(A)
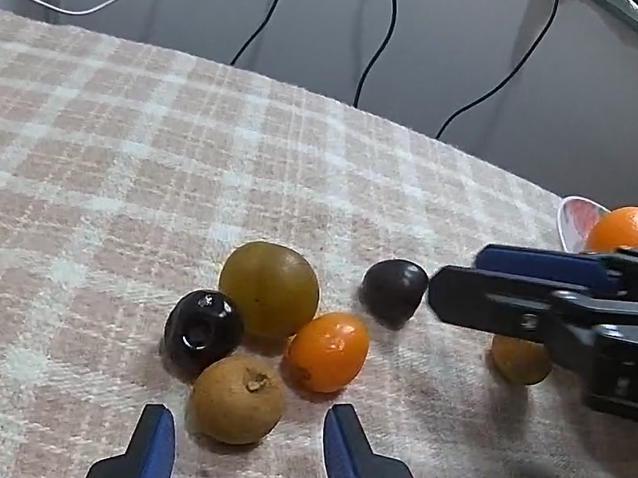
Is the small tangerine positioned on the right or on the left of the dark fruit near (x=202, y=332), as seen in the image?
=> Right
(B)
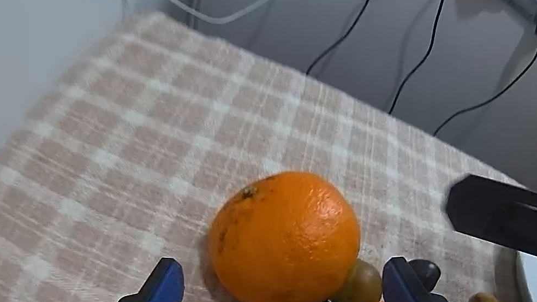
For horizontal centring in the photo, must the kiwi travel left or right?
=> Left
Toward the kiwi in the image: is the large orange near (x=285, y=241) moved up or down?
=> Down
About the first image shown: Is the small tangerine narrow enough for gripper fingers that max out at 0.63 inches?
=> No
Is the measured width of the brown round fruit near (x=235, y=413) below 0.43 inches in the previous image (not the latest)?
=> No
